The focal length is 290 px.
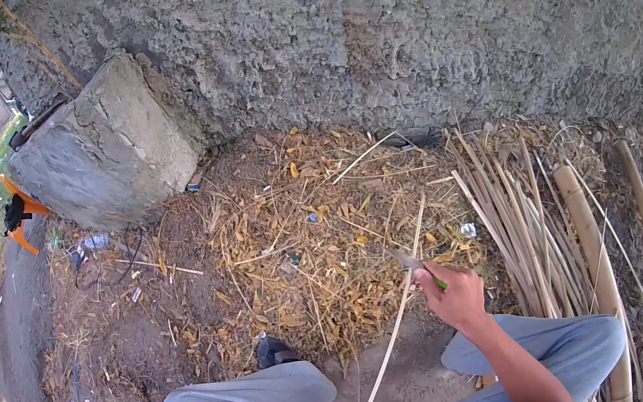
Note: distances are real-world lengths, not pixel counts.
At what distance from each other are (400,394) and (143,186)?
98.9 centimetres

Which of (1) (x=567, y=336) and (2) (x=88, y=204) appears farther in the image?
(2) (x=88, y=204)

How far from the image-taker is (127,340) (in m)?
0.824

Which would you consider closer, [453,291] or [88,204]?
[453,291]

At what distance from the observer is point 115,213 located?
0.912 meters

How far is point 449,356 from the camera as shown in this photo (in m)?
0.634

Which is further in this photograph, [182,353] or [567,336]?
[182,353]

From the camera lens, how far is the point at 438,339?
704 millimetres

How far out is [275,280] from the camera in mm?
844

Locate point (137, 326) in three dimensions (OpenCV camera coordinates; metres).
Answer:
(-0.699, 0.446, 0.847)

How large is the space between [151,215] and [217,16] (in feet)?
2.387

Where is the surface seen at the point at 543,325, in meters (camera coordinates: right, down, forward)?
(0.466, 0.256, 0.436)

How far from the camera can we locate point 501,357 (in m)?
0.311

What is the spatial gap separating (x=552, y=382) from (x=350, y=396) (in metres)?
0.570

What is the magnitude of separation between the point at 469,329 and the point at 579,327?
0.878 ft

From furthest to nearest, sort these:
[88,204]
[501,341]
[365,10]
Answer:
1. [88,204]
2. [365,10]
3. [501,341]

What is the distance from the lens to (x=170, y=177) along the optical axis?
87.8 cm

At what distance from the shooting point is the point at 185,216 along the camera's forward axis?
926mm

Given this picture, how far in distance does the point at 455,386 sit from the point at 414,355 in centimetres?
15.5

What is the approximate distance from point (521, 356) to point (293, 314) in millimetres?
634

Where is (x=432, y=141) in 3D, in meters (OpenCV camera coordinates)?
(0.432, -0.242, 1.068)

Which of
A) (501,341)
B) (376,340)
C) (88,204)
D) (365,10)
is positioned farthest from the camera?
(88,204)

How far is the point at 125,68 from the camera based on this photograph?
630 millimetres
